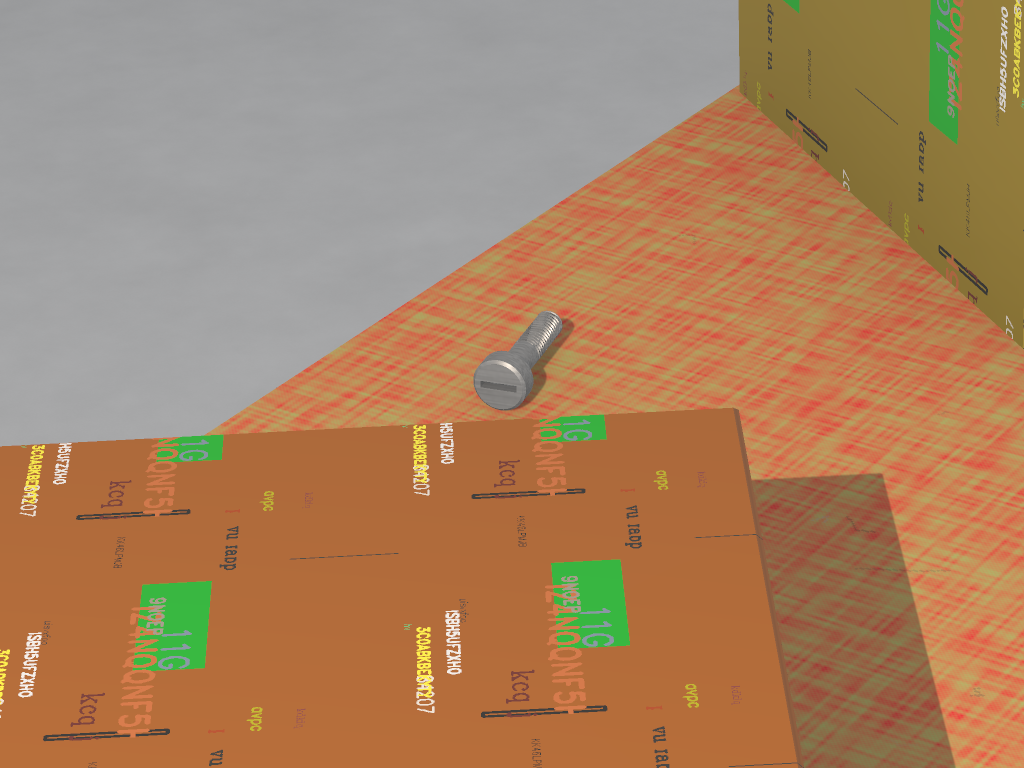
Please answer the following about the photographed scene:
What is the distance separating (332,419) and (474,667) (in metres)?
0.183

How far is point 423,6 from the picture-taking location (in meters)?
2.367

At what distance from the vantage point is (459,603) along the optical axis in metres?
0.436

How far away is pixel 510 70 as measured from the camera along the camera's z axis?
2.267m

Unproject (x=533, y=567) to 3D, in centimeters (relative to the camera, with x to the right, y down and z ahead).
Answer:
(0.3, 2.3, 44.2)

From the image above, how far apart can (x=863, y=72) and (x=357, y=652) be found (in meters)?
0.257

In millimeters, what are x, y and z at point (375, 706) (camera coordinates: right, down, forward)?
(-16, 37, 416)

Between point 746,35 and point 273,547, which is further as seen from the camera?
point 746,35

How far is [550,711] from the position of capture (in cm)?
41.4

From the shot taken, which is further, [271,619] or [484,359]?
[484,359]

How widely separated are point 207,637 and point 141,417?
1459 millimetres

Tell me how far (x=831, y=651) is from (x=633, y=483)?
8.4cm

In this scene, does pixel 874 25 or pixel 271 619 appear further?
pixel 874 25

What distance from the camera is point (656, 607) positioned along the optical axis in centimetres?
43.3

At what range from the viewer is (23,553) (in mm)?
451

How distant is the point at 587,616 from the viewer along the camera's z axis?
43.2 cm

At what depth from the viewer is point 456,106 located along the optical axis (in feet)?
7.286
